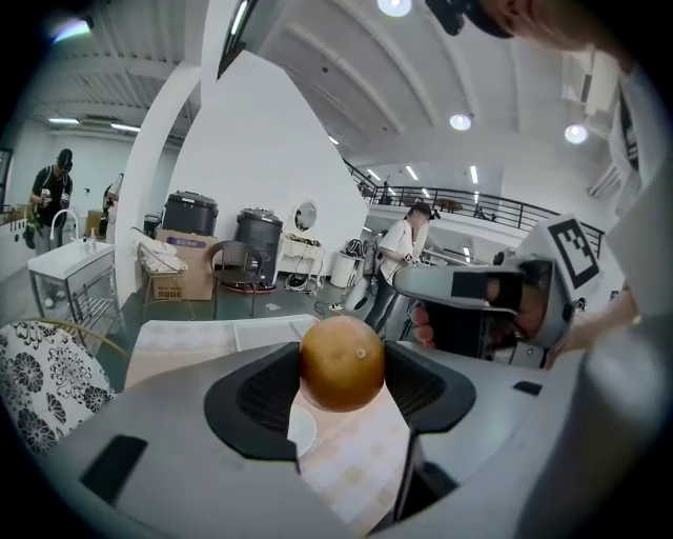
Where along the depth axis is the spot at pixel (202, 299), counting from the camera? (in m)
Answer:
Estimated at 1.3 m.
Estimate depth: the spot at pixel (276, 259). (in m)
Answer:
Somewhere near 2.1 m.
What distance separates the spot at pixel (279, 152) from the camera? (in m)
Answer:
Roughly 2.1 m from the viewpoint.
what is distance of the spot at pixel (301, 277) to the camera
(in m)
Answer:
I'd estimate 2.9 m.
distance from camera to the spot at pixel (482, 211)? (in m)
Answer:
3.8 m or so.
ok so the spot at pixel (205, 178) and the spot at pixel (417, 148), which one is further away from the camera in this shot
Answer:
I think the spot at pixel (417, 148).
